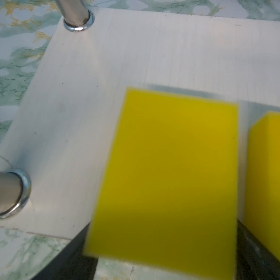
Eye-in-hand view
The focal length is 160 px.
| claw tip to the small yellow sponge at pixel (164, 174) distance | 3.5 cm. |
